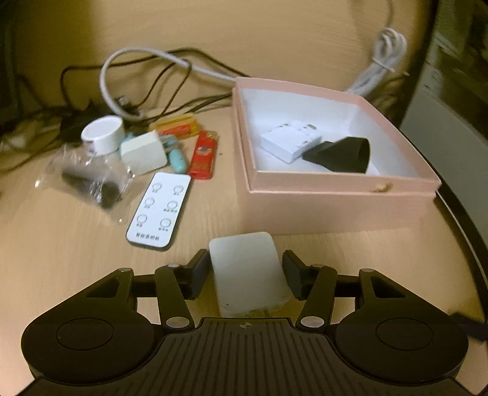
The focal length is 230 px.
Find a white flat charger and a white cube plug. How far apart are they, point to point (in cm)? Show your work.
White flat charger: pixel (249, 271), depth ≈ 12.7 cm
White cube plug: pixel (143, 152), depth ≈ 21.2 cm
Difference across the image ≈ 13.7 cm
Depth difference = 21.2 − 12.7 = 8.5 cm
Distance = √(difference across the image² + depth difference²) = √(13.7² + 8.5²) = 16.1 cm
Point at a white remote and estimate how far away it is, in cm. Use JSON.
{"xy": [160, 210], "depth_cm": 19.3}
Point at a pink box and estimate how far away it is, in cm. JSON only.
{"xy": [335, 210], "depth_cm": 17.4}
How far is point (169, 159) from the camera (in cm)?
24.5
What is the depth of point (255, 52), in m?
0.293
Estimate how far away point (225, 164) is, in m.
0.254
